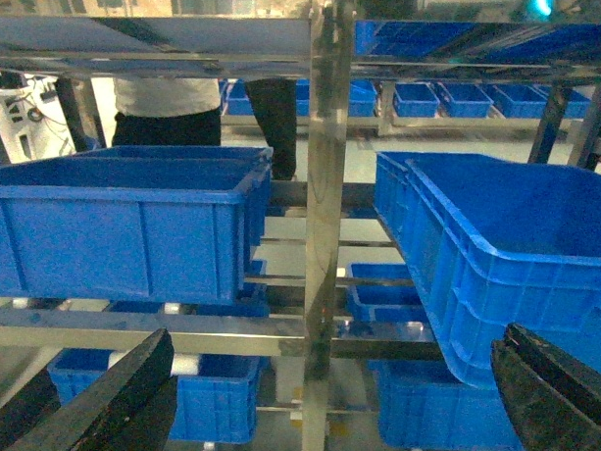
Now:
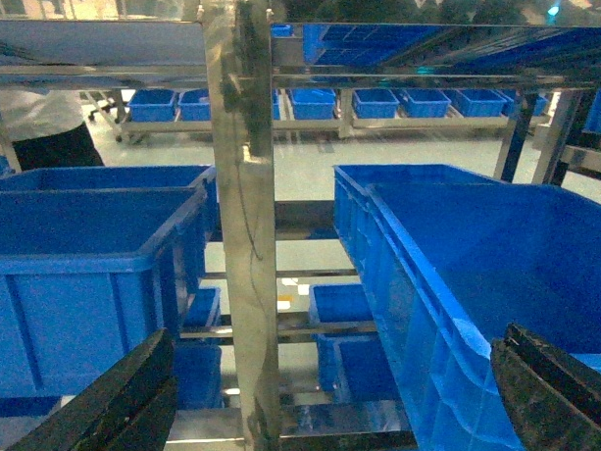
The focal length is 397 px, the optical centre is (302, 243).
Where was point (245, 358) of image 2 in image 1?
[313, 265]
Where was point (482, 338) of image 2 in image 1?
[490, 245]
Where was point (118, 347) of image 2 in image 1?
[211, 266]
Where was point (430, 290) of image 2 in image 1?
[455, 222]
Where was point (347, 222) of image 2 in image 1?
[387, 198]
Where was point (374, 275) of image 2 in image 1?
[409, 234]
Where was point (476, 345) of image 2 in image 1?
[485, 248]
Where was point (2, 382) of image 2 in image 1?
[125, 288]
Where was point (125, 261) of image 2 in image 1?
[225, 195]
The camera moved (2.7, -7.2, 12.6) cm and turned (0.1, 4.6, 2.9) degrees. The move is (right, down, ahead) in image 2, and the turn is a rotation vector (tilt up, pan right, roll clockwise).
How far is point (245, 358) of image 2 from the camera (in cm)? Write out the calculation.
Same point in image 1: (313, 265)
Lens distortion: small
Corrected for the turn = (313, 265) rotated by (-0.1, -4.6, -2.9) degrees = (282, 266)
Disparity in y = 266 − 358 = -92 px
Pixels from centre = 266 − 243 = 23 px
Depth = (focal length × move down − pixels from centre × move ahead) / disparity = (397 × (-7.2) − 23 × 12.6) / (-92) = (-2858.4 − 289.8) / (-92) = -3148.2 / (-92) = 34.2 cm
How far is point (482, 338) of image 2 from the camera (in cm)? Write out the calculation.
Same point in image 1: (490, 245)
Lens distortion: small
Corrected for the turn = (490, 245) rotated by (-0.1, -4.6, -2.9) degrees = (452, 237)
Disparity in y = 237 − 338 = -101 px
Pixels from centre = 237 − 243 = -6 px
Depth = (focal length × move down − pixels from centre × move ahead) / disparity = (397 × (-7.2) − (-6) × 12.6) / (-101) = (-2858.4 − (-75.6)) / (-101) = -2782.8 / (-101) = 27.6 cm
